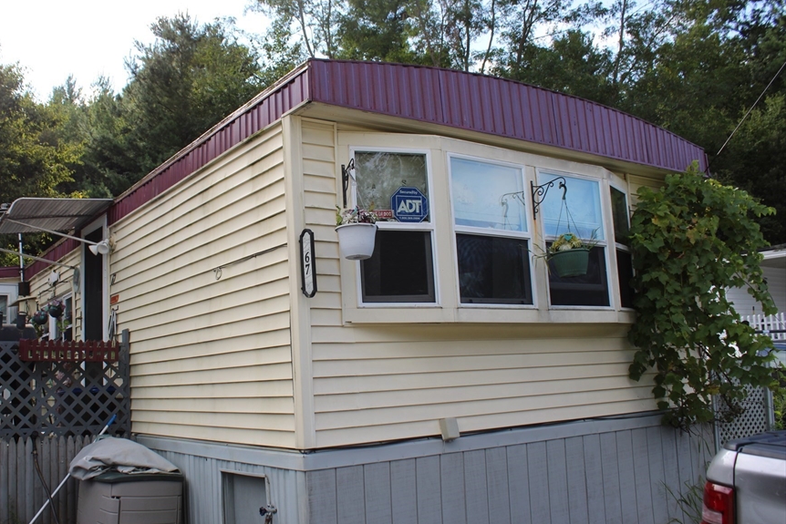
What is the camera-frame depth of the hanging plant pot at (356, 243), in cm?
507.8
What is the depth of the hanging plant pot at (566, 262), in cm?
626.2
